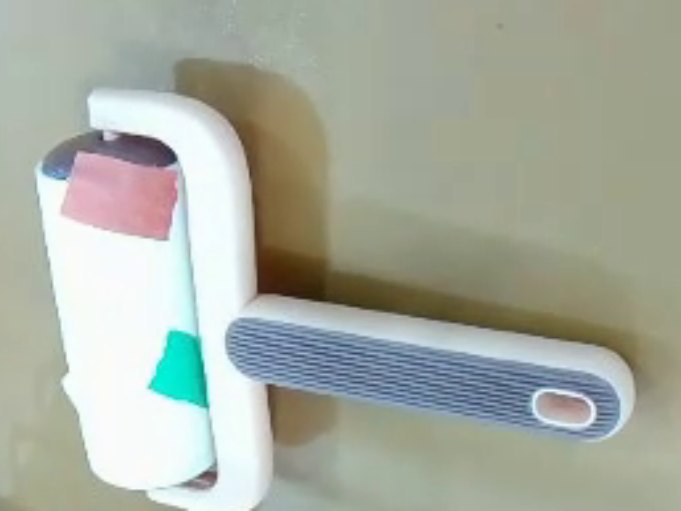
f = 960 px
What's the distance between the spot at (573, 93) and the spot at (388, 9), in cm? 5.3 cm
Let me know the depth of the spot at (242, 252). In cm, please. 26.6 cm
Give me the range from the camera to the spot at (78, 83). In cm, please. 31.2 cm
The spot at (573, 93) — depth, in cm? 22.6 cm
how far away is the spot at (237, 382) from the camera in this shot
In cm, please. 28.1 cm
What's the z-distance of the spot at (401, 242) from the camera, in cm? 27.2 cm
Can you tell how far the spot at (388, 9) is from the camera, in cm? 24.4 cm
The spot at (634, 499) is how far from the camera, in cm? 26.7 cm
